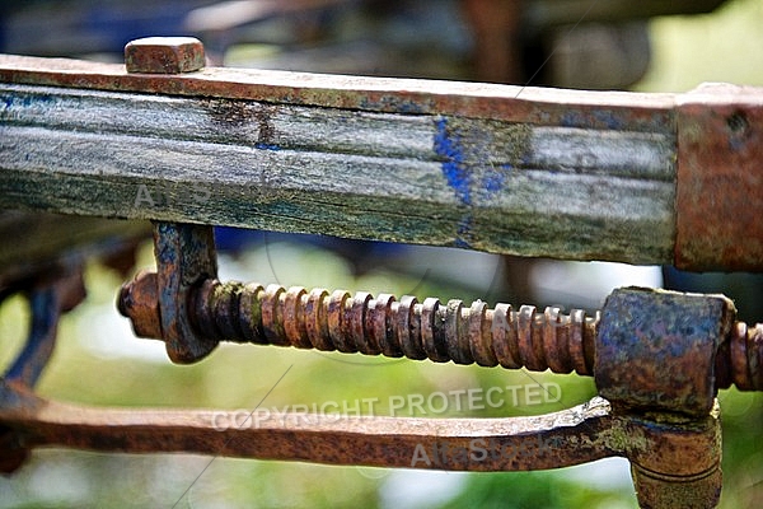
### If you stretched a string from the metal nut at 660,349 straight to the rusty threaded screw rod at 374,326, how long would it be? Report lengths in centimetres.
13.3 centimetres

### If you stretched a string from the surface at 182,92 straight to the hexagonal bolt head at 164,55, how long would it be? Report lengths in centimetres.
2.0 centimetres

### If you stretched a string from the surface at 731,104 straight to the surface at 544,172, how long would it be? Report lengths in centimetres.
7.9 centimetres

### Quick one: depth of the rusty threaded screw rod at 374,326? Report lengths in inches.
27.9 inches

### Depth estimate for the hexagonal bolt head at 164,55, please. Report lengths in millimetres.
708 millimetres

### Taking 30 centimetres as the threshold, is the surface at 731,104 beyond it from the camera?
yep

